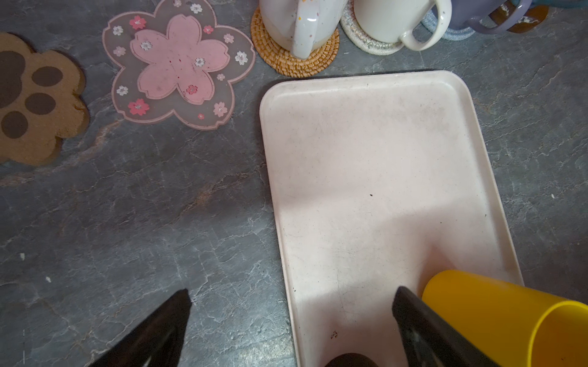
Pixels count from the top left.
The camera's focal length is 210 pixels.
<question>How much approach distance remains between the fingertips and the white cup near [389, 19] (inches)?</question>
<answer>Approximately 8.5 inches.</answer>
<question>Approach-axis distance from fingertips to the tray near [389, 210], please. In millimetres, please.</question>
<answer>About 135 millimetres, forward only.</answer>
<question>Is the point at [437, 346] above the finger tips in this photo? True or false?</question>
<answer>False.</answer>
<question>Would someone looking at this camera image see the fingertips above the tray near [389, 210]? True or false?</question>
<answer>False.</answer>
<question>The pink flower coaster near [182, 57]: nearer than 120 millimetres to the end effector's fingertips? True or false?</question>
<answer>False</answer>
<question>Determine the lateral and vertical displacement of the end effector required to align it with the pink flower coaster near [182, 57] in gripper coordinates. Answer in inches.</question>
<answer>Move 4.6 inches to the left and 3.9 inches up.</answer>
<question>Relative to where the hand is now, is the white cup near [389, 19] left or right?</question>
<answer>I'd say right.</answer>
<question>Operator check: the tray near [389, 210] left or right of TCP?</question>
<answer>I'd say right.</answer>
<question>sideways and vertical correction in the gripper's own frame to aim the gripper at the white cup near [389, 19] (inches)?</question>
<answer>The sideways and vertical offset from the gripper's axis to the white cup near [389, 19] is 4.4 inches to the right and 5.3 inches up.</answer>
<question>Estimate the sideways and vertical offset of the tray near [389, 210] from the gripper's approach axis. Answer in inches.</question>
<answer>To center the tray near [389, 210] on the tool axis, the gripper moves 4.5 inches to the right and 1.8 inches down.</answer>
